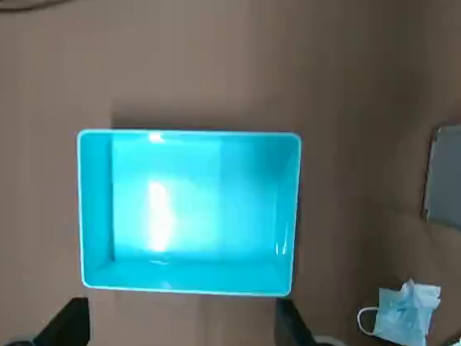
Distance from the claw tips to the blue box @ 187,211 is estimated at 41.4 centimetres.
